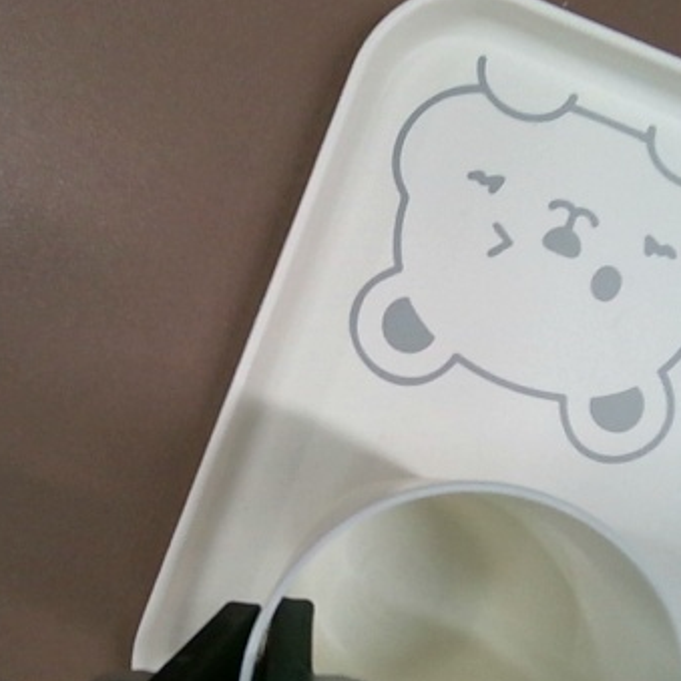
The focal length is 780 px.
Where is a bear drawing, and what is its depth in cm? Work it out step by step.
Position in the image: (561, 272)
Edge pixels: (497, 385), (610, 116)
Apparent size = √((610 - 497)² + (385 - 116)²) = 292 px
True size ≈ 7.9 cm
Depth = focal length × true size / apparent size = 780 × 7.9 / 292 = 21.1 cm
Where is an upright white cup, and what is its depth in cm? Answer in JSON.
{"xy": [501, 649], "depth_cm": 20.1}
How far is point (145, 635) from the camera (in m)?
0.207
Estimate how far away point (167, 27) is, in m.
0.210
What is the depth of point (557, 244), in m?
0.212
